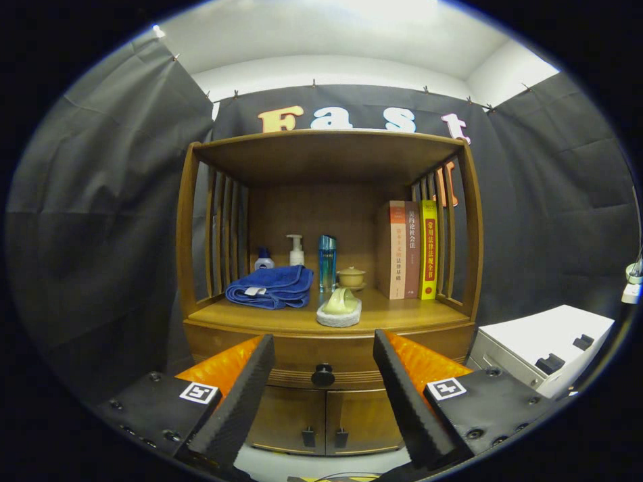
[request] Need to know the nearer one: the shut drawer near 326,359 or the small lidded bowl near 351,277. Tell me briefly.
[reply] The shut drawer sits closer.
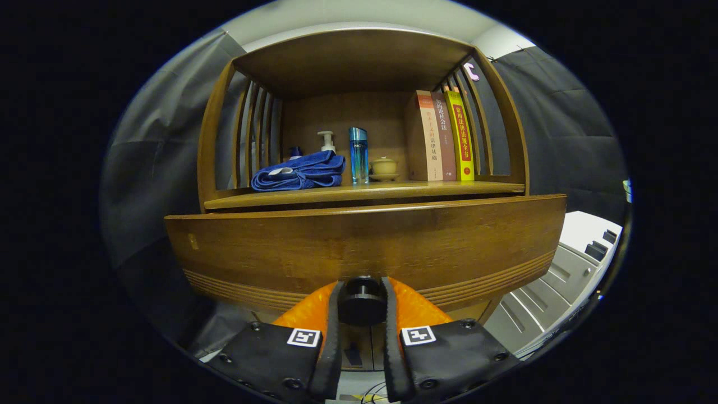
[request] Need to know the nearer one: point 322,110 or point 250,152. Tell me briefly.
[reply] Point 250,152 sits closer.
